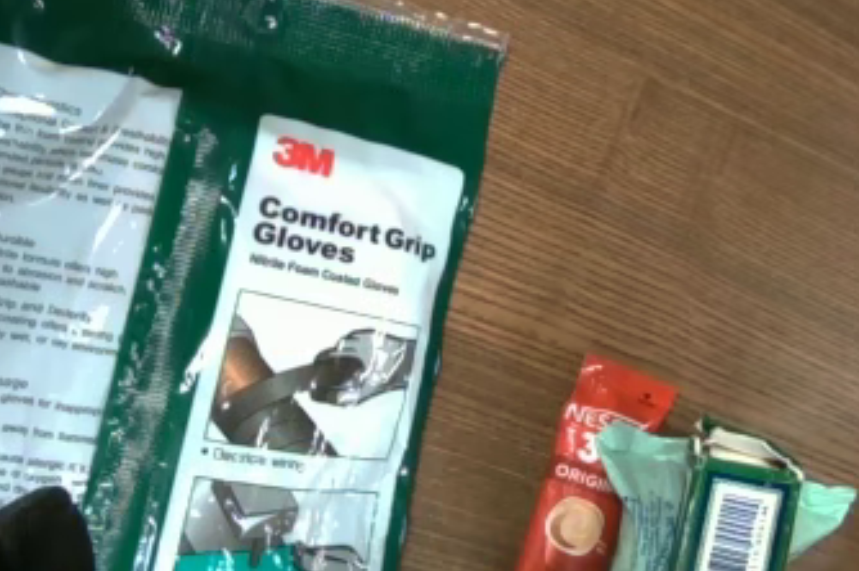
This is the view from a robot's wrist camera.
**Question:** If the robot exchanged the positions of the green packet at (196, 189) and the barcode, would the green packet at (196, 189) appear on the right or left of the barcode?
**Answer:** right

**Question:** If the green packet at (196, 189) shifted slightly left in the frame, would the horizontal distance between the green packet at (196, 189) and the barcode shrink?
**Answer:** no

